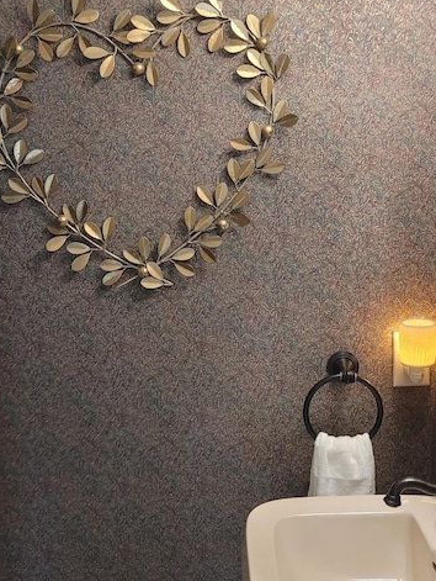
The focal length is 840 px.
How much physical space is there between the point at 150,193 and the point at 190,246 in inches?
5.9

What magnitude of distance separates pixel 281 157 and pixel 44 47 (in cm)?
57

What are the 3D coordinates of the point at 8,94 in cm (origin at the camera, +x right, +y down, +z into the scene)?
(-46, -43, 188)

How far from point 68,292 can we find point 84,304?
4cm

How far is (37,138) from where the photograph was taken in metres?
1.91

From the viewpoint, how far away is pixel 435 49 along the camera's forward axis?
1864mm

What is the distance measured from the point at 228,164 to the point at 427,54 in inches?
19.8

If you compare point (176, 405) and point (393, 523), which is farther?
point (176, 405)

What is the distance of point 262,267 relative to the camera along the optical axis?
1950 mm

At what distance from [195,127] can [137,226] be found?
0.26m

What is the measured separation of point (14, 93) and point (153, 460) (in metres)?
0.91

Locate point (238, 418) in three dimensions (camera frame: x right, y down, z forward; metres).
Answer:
(0.05, 0.31, 2.01)

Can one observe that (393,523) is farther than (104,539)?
No

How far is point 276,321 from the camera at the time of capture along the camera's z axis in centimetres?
197

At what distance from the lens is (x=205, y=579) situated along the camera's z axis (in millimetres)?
2067

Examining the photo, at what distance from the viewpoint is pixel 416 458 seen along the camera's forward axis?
2.04 m

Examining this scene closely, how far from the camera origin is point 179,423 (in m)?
2.01

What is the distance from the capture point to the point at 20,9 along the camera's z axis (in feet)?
6.11

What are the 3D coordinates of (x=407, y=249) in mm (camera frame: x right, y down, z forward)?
(440, -94, 1947)

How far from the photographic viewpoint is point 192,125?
1901 millimetres

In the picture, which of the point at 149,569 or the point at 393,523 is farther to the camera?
the point at 149,569
